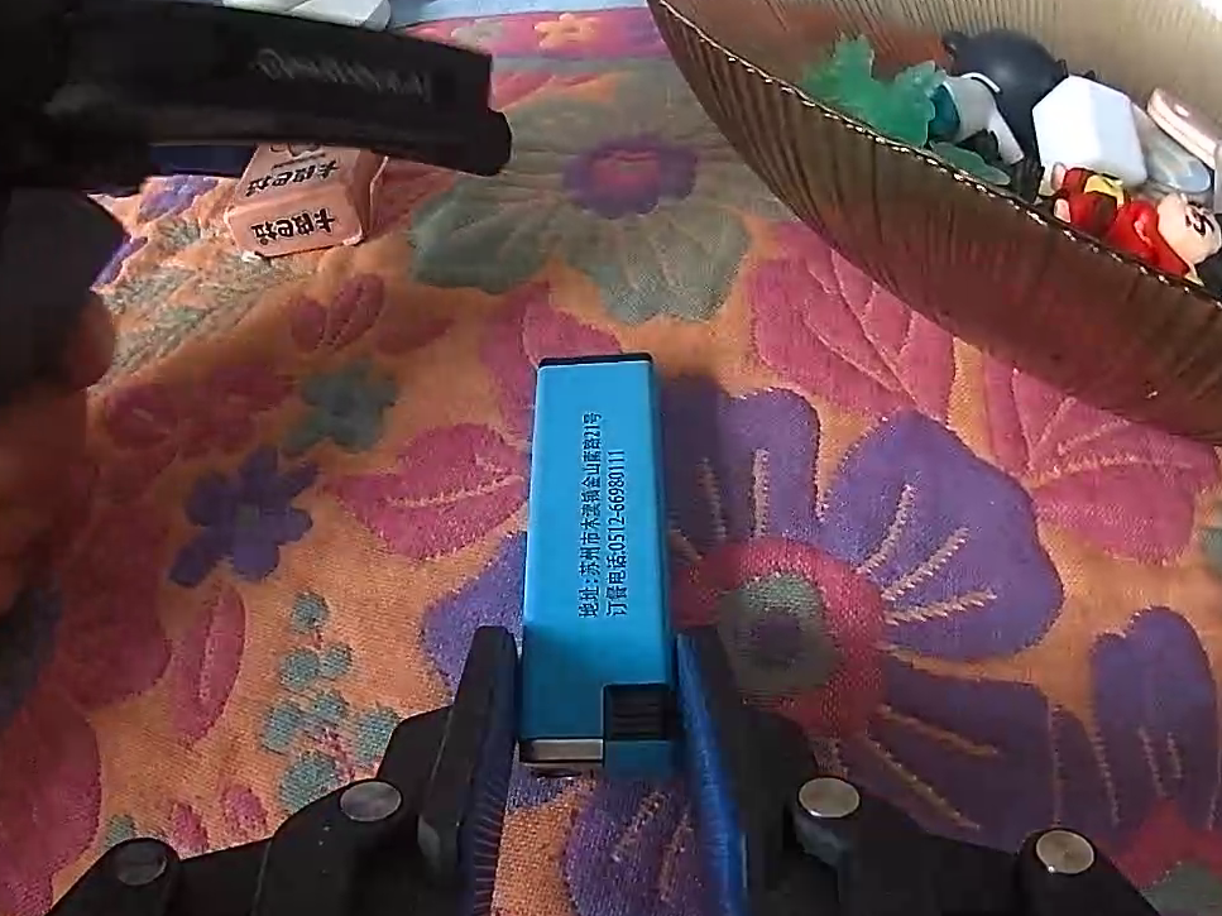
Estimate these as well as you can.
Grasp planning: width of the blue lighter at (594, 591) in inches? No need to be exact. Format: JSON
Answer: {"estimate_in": 1}
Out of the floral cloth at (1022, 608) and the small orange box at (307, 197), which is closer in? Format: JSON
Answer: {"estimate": "floral cloth"}
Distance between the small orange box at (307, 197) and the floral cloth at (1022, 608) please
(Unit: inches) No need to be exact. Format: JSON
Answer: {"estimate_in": 8}
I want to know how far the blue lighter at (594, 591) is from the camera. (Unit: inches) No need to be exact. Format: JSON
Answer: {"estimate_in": 5}
